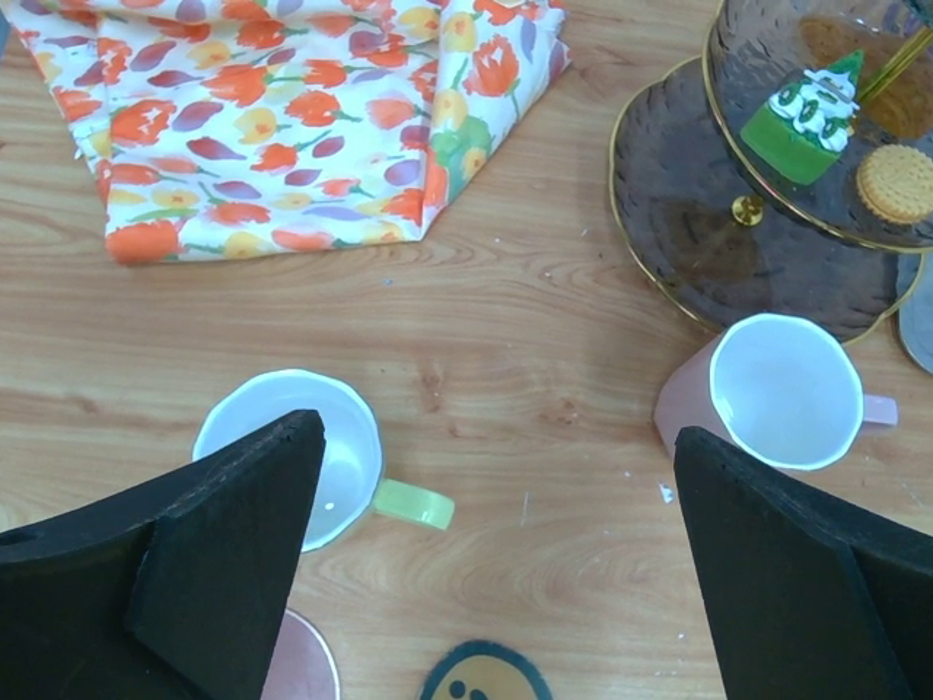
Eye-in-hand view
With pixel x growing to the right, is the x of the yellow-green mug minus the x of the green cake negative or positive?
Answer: Negative
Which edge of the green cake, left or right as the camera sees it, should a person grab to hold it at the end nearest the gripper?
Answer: Left
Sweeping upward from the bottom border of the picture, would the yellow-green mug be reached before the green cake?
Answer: Yes
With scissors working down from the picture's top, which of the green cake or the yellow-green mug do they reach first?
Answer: The green cake
